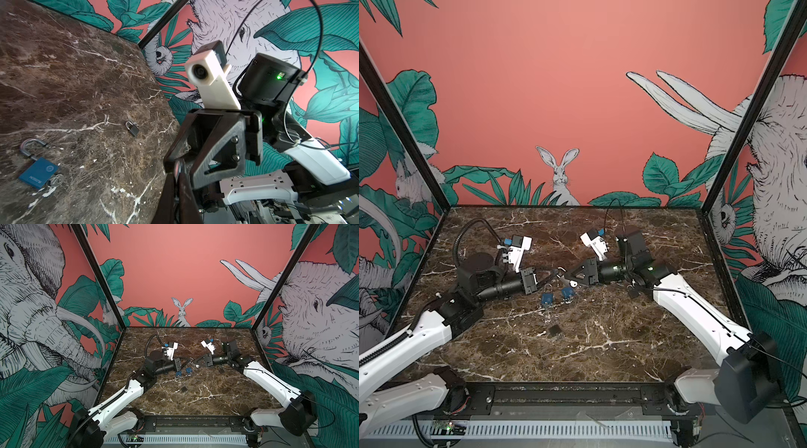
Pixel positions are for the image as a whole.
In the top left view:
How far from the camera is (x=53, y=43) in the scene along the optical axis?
34.9cm

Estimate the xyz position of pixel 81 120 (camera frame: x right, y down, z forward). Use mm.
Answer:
(-237, 29, 319)

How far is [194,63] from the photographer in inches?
5.70

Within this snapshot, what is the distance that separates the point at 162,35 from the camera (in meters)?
0.758

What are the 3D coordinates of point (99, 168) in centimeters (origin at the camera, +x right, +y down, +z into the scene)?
(-18.3, 13.6, 30.0)

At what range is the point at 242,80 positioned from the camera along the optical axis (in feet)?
0.701

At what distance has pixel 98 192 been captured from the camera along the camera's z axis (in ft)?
0.917

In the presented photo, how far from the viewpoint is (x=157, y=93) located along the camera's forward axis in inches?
26.74

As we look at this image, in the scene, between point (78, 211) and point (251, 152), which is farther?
point (78, 211)

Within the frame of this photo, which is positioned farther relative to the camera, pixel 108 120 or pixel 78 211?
pixel 108 120

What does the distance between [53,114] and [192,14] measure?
0.713 meters

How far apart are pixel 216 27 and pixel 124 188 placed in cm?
73.1

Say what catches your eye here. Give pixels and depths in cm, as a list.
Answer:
- small grey padlock [132,129]: 42.3 cm

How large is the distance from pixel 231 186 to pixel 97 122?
44.5 cm

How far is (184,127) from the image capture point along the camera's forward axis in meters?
0.166

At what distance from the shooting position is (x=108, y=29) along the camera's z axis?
60.6cm

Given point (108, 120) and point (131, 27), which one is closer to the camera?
point (108, 120)

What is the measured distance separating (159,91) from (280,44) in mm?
590
